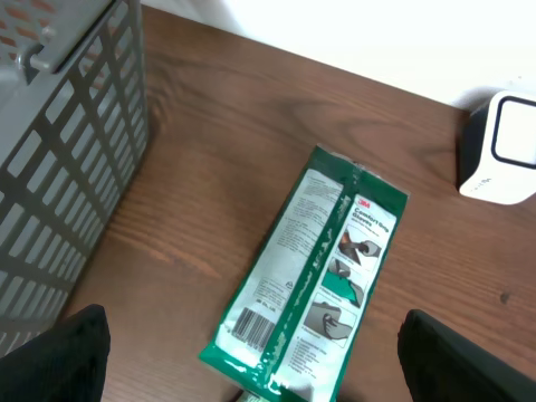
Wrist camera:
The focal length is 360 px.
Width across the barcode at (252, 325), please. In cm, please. Somewhere near 3.6 cm.
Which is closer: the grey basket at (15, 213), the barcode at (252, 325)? Pretty sure it's the grey basket.
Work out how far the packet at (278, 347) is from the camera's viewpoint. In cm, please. Maybe 36.3 cm.
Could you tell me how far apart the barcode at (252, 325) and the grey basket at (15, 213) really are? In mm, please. Close to 241 mm.
